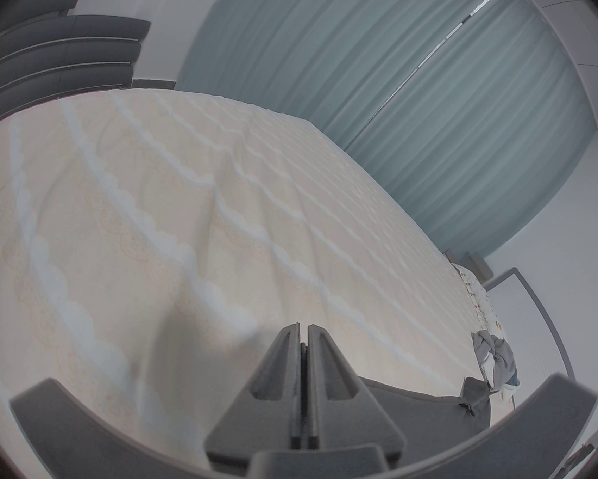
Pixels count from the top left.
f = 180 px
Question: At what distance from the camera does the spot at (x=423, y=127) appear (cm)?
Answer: I'd estimate 95.7 cm.

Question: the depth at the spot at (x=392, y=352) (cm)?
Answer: I'd estimate 18.4 cm.

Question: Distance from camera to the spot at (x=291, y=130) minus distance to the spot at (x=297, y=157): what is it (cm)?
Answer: Around 15.9 cm deeper.

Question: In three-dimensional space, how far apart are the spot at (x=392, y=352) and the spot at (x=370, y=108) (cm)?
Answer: I'd say 136.1 cm.

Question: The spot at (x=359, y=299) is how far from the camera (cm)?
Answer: Around 21.1 cm.

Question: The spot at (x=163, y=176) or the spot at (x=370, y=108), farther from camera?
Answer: The farther one is the spot at (x=370, y=108).

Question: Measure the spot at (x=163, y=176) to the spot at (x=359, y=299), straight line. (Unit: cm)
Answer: Roughly 25.3 cm.

